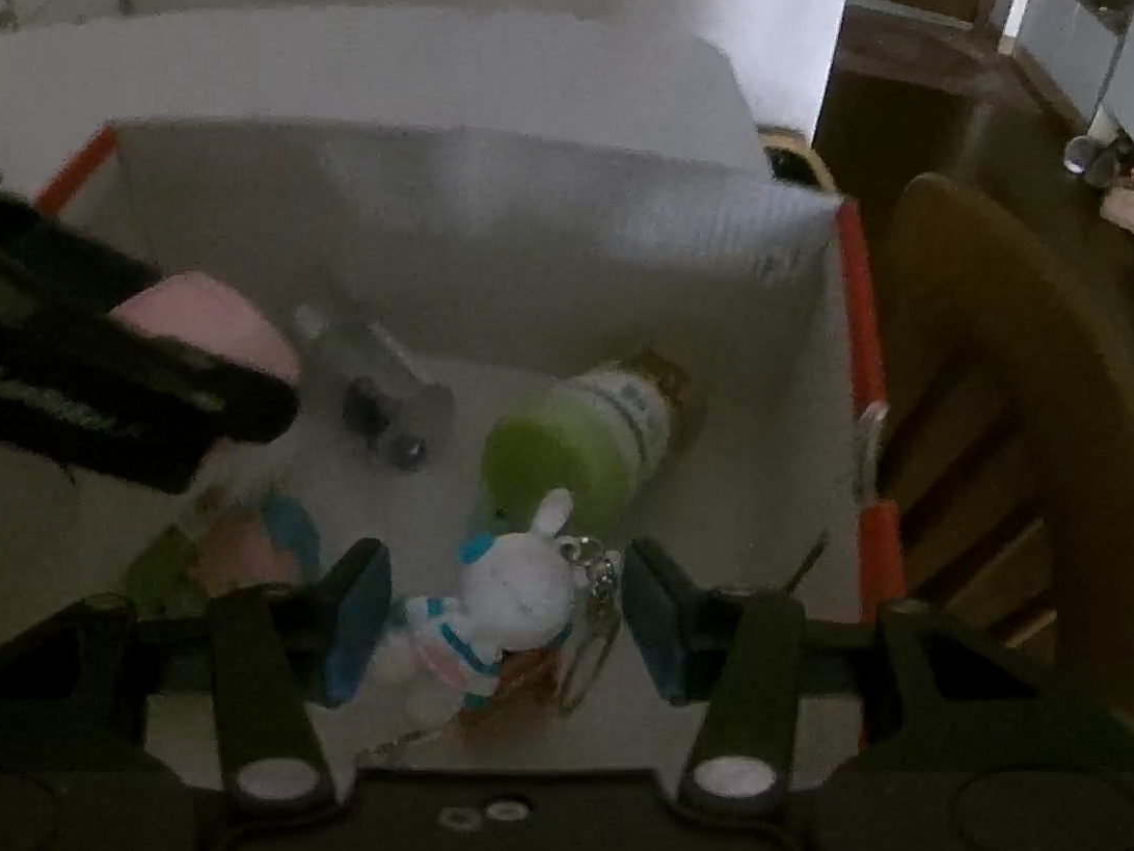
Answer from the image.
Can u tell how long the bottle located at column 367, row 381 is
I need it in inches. Around 2.8 inches
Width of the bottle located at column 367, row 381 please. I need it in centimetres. Around 3.5 centimetres
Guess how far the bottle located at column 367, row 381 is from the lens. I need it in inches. Around 10.6 inches
